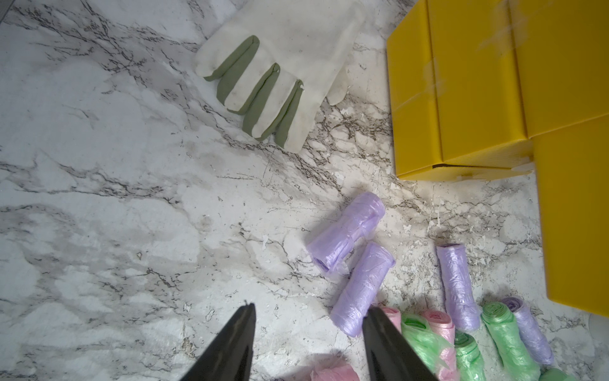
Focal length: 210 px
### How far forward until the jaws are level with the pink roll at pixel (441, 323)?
109 millimetres

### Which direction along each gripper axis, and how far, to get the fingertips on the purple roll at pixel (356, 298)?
Right: 54 millimetres, then down: 114 millimetres, then forward: 100 millimetres

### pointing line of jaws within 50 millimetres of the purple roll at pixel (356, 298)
No

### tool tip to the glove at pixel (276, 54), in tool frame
Left: 38 millimetres, then up: 113 millimetres, then forward: 241 millimetres

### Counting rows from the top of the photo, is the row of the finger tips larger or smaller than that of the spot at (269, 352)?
Smaller

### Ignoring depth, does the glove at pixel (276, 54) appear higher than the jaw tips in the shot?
Yes

